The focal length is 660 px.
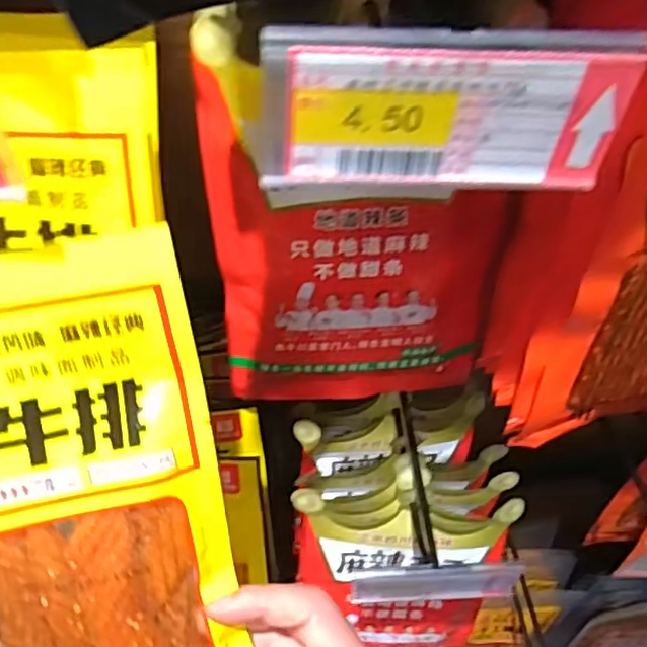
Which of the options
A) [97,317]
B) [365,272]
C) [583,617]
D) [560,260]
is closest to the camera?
[97,317]

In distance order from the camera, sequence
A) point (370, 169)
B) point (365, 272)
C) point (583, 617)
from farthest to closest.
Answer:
point (583, 617) > point (365, 272) > point (370, 169)

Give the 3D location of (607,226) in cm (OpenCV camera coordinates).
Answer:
(13.0, -4.3, 32.2)

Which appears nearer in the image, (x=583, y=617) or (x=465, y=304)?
(x=465, y=304)

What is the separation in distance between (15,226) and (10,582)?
0.495 feet

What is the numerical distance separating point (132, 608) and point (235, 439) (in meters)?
0.264

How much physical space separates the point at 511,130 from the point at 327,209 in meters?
0.195

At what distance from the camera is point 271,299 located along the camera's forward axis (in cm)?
42.0

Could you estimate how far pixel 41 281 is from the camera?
23.1 centimetres

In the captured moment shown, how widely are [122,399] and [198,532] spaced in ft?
0.225

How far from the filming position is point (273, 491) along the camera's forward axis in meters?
0.567

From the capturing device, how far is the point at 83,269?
0.760 feet

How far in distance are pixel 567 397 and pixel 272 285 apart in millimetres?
191

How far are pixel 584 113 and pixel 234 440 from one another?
0.392 m

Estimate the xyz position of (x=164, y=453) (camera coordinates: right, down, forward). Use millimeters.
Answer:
(-65, 53, 262)

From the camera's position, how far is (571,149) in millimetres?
207

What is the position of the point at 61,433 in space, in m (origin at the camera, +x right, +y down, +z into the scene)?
(-0.105, 0.044, 0.253)

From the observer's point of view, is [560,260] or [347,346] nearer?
[560,260]

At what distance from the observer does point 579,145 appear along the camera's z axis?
0.207 metres

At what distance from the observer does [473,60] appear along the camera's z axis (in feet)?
0.610

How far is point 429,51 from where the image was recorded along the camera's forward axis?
18.4 cm

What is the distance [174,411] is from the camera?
0.261 meters

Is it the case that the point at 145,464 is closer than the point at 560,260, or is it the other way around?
the point at 145,464
